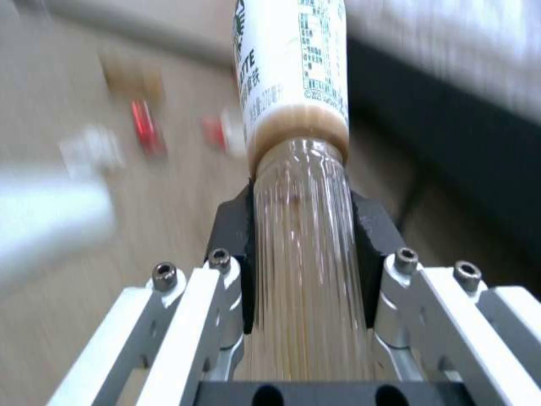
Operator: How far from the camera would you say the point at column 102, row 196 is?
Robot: 18.2 inches
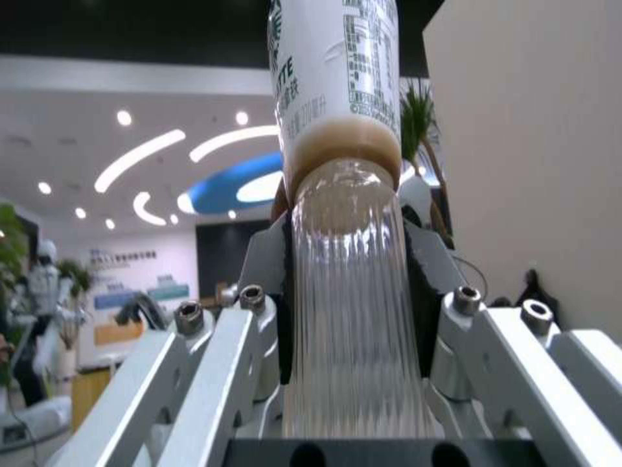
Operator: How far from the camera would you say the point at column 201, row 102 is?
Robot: 146.1 inches
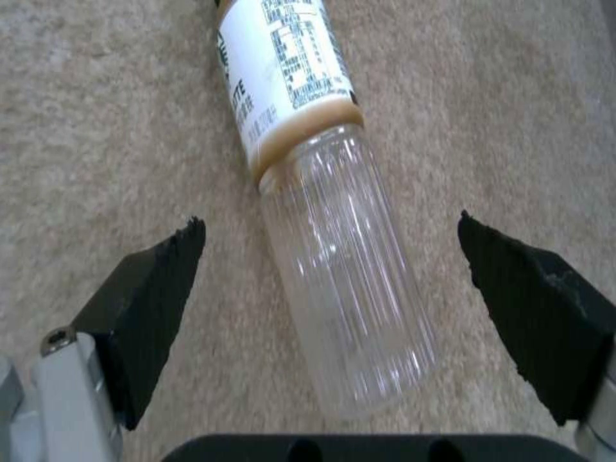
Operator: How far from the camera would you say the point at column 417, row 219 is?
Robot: 8.4 inches
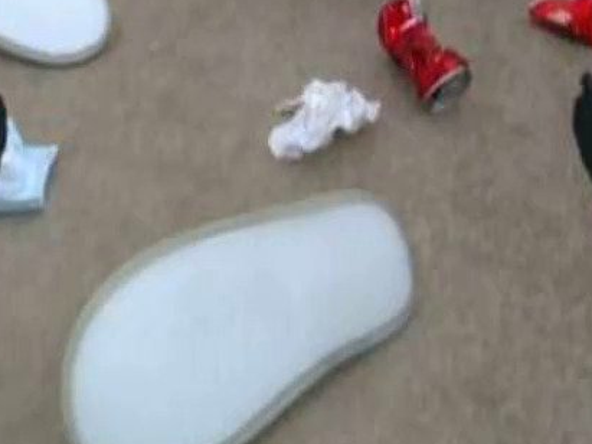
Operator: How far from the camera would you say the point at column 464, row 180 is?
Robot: 26.4 inches
